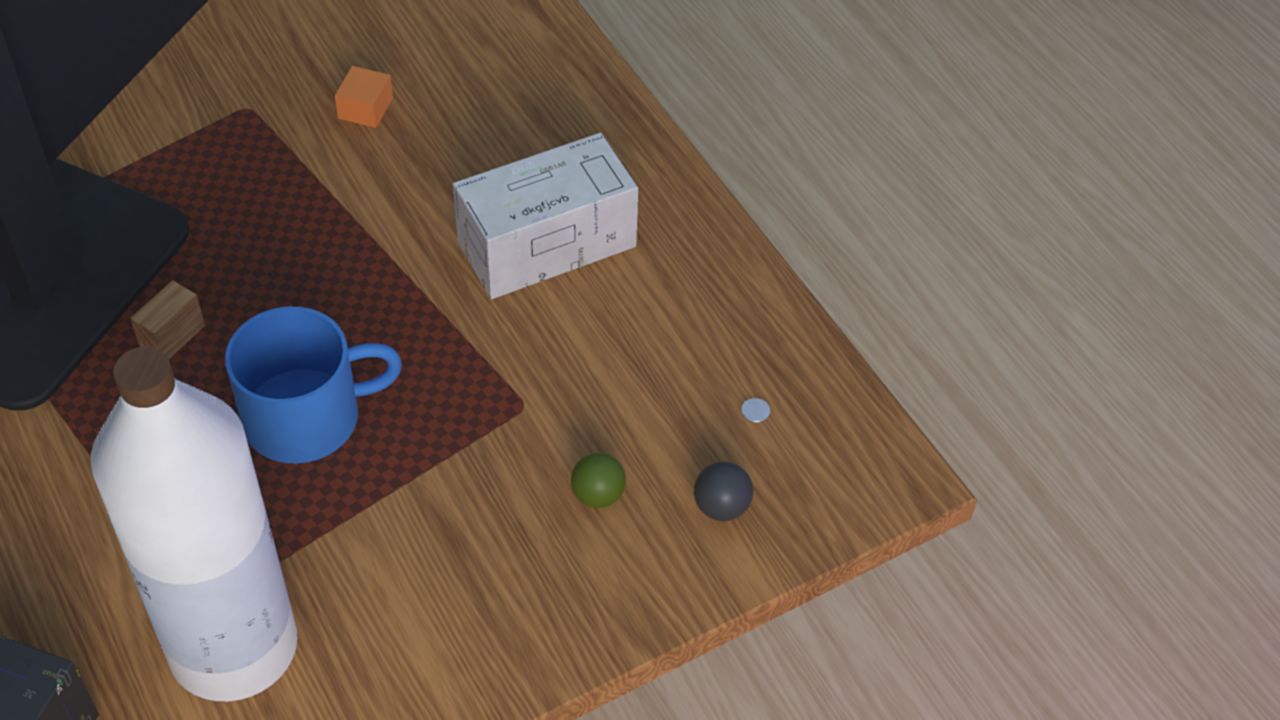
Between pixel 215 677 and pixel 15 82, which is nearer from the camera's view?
pixel 215 677

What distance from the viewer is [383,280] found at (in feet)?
4.615

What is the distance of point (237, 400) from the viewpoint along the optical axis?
1.268 m

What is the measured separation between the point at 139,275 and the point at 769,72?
155.2 centimetres

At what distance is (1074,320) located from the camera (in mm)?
2488

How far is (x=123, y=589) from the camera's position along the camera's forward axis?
48.57 inches

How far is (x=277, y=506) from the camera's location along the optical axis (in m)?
1.278

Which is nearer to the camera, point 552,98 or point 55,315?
point 55,315

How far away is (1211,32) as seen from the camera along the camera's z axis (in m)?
2.854

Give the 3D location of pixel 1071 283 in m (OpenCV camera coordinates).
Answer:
(0.614, -0.109, 2.529)

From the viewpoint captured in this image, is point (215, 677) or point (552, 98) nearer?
point (215, 677)

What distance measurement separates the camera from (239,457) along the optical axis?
3.348 feet

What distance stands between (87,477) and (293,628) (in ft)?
0.698

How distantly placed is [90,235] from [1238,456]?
1565 mm

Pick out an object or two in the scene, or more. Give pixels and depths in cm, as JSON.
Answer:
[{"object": "mug", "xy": [294, 369], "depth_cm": 134.6}, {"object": "coin", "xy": [755, 410], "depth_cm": 133.7}]

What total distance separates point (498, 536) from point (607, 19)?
1.707m

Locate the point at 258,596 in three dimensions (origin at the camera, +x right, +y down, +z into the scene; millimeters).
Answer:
(-239, 148, 1112)

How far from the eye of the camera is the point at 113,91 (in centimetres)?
139.7
